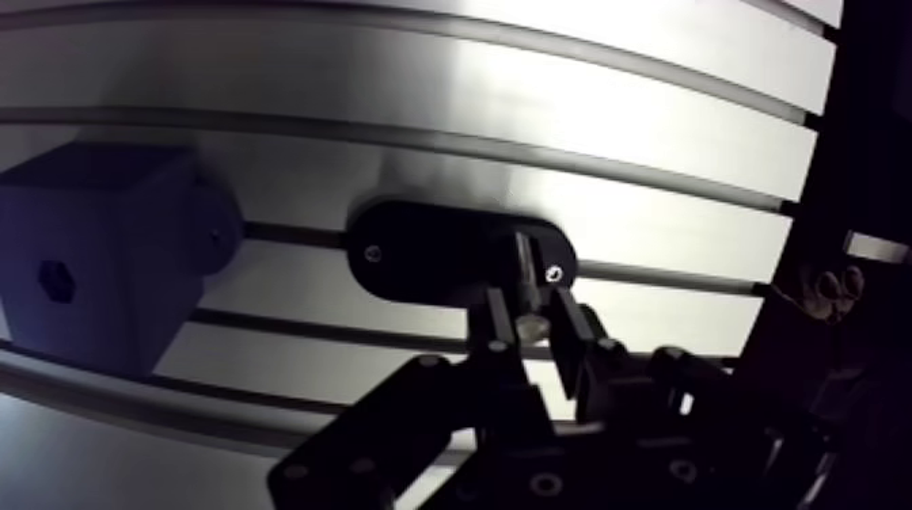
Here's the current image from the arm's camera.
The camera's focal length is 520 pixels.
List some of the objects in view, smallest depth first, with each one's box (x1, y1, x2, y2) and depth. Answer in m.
- purple plastic box: [0, 144, 243, 376]; 0.155 m
- scissors: [772, 264, 864, 324]; 1.296 m

